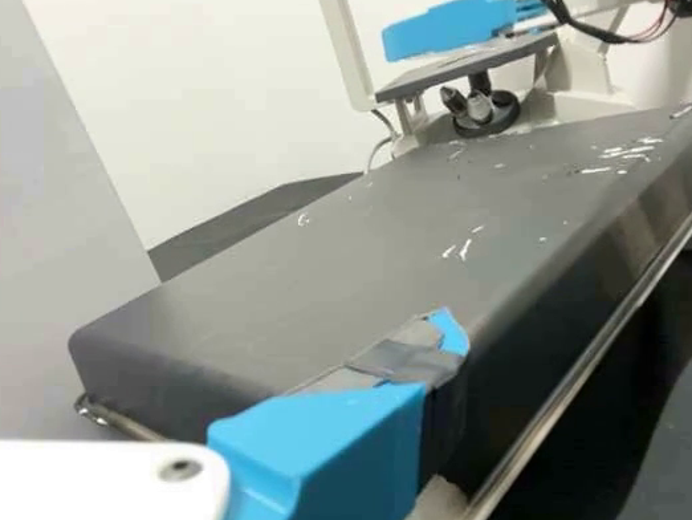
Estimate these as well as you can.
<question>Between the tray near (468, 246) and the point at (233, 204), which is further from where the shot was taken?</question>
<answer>point at (233, 204)</answer>
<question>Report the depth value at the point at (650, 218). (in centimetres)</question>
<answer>30.2</answer>
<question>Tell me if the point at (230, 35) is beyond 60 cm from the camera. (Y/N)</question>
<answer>Y</answer>
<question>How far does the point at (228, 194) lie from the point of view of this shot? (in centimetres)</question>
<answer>105.5</answer>
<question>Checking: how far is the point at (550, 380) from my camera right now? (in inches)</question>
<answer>8.7</answer>
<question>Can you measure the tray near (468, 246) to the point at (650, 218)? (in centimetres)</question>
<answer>10.2</answer>
